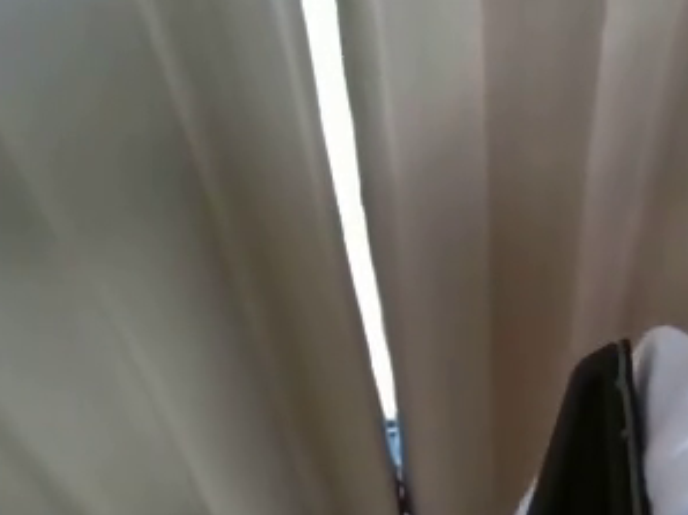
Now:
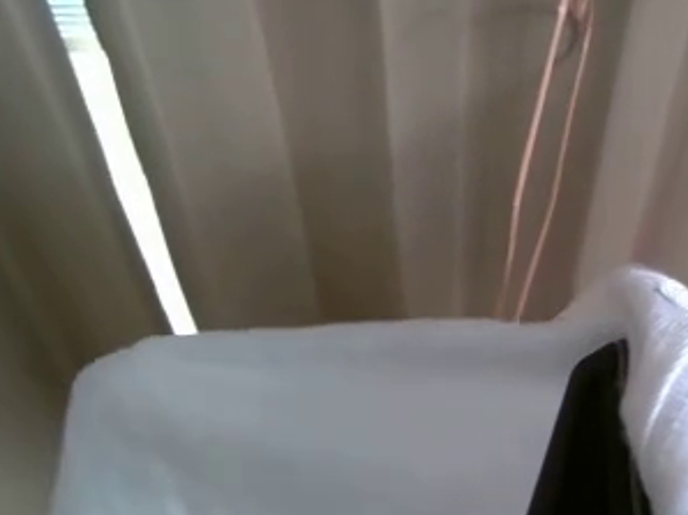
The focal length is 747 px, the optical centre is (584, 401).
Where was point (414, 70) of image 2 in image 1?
[630, 24]
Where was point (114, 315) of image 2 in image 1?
[303, 253]
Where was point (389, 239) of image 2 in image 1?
[575, 200]
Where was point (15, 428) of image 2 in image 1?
[200, 353]
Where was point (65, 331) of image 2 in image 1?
[255, 264]
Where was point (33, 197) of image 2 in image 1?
[248, 132]
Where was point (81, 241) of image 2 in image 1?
[285, 178]
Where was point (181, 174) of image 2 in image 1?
[389, 118]
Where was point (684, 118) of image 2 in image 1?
out of view
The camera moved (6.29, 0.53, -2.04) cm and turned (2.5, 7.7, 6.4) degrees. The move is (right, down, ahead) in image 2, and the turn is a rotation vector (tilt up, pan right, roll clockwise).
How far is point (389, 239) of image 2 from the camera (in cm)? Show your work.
Match in image 1: (575, 200)
Lens distortion: small
Corrected for the turn = (575, 200) rotated by (-2.5, -7.7, -6.4) degrees = (454, 240)
Disparity in x = 454 - 389 = 65 px
Pixels from centre = 454 - 584 = -130 px
Depth = (focal length * move right - pixels from centre * move ahead) / disparity = (747 * 6.29 - (-130) * (-2.04)) / 65 = (4698.63 - 265.2) / 65 = 4433.43 / 65 = 68.2 cm
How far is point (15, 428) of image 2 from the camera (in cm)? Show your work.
Match in image 1: (200, 353)
Lens distortion: too large to triangulate
Depth by eye: about 70.3 cm
